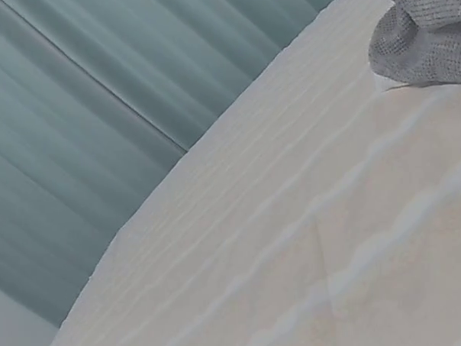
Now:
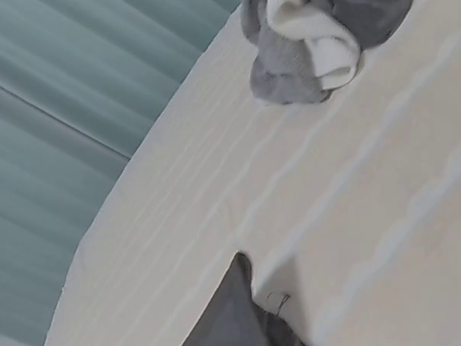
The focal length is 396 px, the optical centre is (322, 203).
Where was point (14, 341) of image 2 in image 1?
[37, 316]
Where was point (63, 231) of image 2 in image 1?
[107, 216]
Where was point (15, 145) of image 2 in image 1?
[72, 119]
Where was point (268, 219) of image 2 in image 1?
[407, 281]
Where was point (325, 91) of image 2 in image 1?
out of view
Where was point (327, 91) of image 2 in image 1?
out of view
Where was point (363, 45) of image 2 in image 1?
out of view
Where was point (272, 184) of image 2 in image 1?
[413, 211]
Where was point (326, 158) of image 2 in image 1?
out of view
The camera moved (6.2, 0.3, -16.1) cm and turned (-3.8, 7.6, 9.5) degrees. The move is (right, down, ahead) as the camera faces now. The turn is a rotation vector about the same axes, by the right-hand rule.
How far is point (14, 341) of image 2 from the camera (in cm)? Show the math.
Same point in image 1: (37, 316)
Lens distortion: too large to triangulate
Estimated depth ≈ 209.7 cm
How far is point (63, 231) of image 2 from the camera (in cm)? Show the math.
Same point in image 1: (107, 216)
Lens distortion: too large to triangulate
Estimated depth ≈ 181.4 cm
